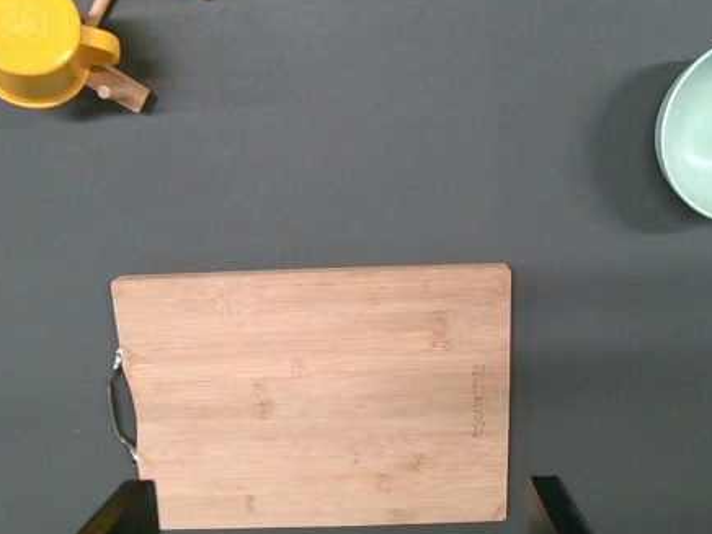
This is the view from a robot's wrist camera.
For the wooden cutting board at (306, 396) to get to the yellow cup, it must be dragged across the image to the left.
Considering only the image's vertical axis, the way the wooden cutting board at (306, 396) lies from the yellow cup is down.
